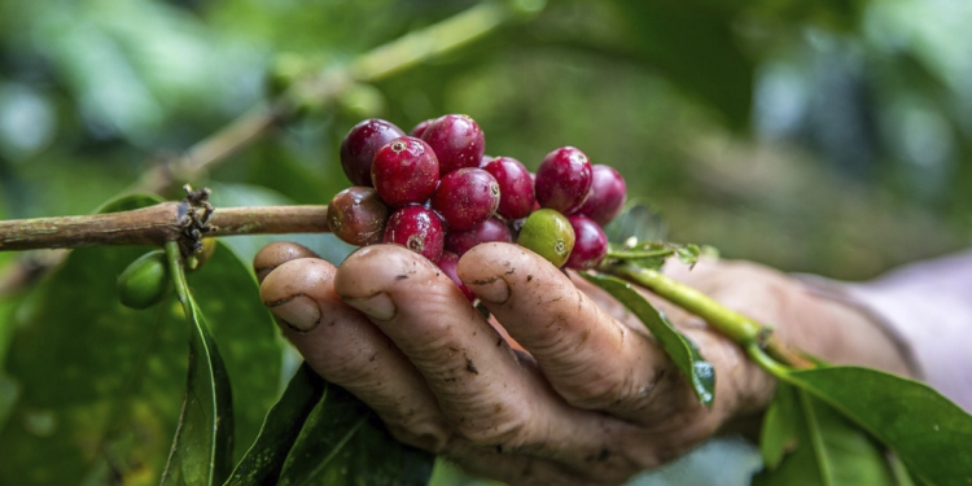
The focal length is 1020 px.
Query: Length of the green coffee cherry near (145, 281) (longest side)? Tell me briefly.
Result: 1.4 centimeters, roughly.
Query: How far off is the coffee cherry near (405, 171) from the green coffee cherry near (145, 281)? Tell me briefly.
Result: Around 6.1 centimeters, point to point.
Query: Okay, and how long is the cluster of coffee cherries? Tell me briefly.
Result: Probably 5.9 centimeters.
Query: Can I get the width of the coffee cherry near (405, 171)? Tell me briefly.
Result: Just about 1.4 centimeters.
